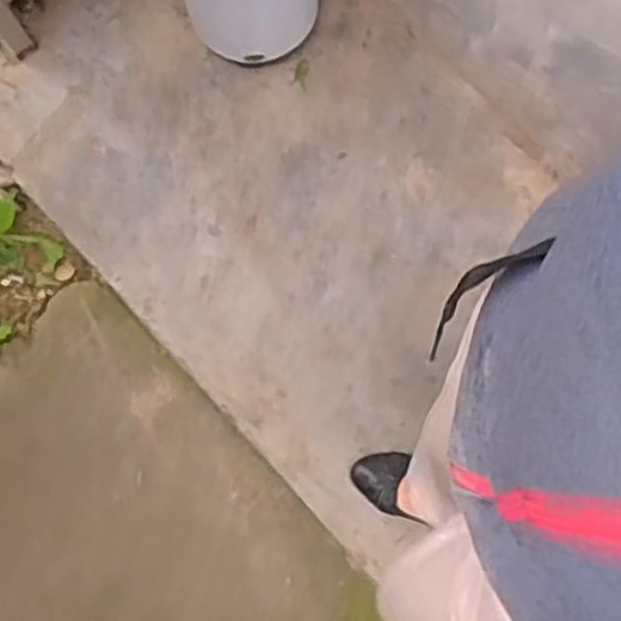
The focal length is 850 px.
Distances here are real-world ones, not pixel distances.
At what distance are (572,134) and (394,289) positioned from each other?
39.3 centimetres

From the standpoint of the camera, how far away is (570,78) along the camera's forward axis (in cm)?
128.7

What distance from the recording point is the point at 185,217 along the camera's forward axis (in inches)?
57.66

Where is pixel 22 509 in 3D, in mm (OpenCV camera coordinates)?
(-490, 333, 1475)

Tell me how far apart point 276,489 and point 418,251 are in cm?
46.3

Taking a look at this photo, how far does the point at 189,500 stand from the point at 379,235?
54.9 centimetres

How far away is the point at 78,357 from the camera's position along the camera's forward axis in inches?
58.18

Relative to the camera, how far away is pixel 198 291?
1.451m

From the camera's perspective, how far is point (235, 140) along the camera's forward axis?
1.489 m

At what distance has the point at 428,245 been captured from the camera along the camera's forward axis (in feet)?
4.771

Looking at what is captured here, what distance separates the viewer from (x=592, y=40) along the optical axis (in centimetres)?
118.3

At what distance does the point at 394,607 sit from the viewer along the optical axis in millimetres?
879

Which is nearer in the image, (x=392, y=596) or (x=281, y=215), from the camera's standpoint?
(x=392, y=596)

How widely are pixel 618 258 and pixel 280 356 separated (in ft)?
3.932

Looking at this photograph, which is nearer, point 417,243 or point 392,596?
point 392,596

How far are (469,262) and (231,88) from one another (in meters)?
0.522

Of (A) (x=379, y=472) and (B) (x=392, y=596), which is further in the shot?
(A) (x=379, y=472)

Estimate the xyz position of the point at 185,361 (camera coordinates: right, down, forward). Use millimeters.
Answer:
(-210, 82, 1442)

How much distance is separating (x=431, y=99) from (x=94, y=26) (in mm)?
631

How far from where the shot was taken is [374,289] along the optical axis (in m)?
1.451

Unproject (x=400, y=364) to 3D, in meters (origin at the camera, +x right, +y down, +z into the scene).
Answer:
(0.156, 0.090, 1.477)
